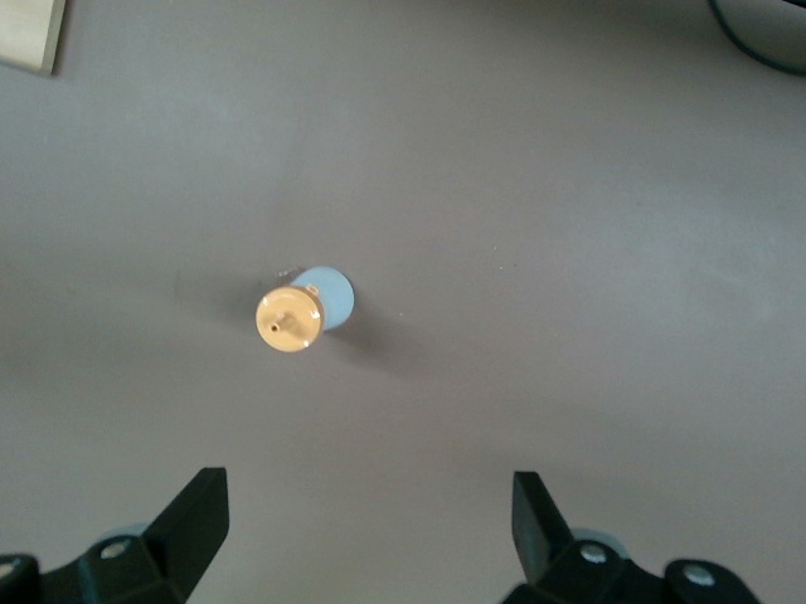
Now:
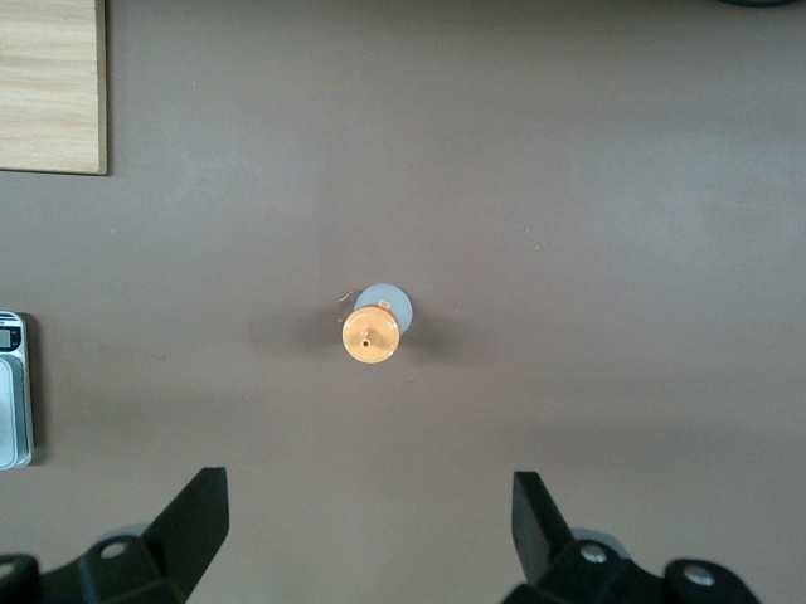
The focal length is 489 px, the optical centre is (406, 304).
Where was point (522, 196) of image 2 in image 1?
[497, 210]
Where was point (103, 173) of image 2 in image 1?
[48, 72]
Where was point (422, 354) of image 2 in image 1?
[354, 352]
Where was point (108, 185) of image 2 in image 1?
[51, 88]
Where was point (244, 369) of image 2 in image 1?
[160, 324]
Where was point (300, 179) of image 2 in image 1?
[265, 134]
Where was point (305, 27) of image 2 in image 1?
out of view
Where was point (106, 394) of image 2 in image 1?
out of view
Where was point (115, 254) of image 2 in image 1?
[43, 166]
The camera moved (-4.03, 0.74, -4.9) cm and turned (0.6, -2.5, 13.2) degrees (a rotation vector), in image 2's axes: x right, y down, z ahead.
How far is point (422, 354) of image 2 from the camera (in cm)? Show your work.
In image 1: (354, 352)
Lens distortion: small
With the camera's turn undone = (354, 352) rotated by (-0.6, 2.5, -13.2) degrees = (388, 365)
Parallax in x = 388 - 422 = -34 px
Pixels from centre = 388 - 406 = -18 px
Depth = (focal length * move right - pixels from centre * move ahead) / parallax = (489 * (-4.03) - (-18) * (-4.9)) / (-34) = (-1970.67 - 88.2) / (-34) = -2058.87 / (-34) = 60.6 cm
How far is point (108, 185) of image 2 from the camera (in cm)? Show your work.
In image 1: (51, 88)
Lens distortion: small
With the camera's turn undone = (51, 88) rotated by (-0.6, 2.5, -13.2) degrees = (46, 182)
Parallax in x = 46 - 108 = -62 px
Pixels from centre = 46 - 406 = -360 px
Depth = (focal length * move right - pixels from centre * move ahead) / parallax = (489 * (-4.03) - (-360) * (-4.9)) / (-62) = (-1970.67 - 1764) / (-62) = -3734.67 / (-62) = 60.2 cm
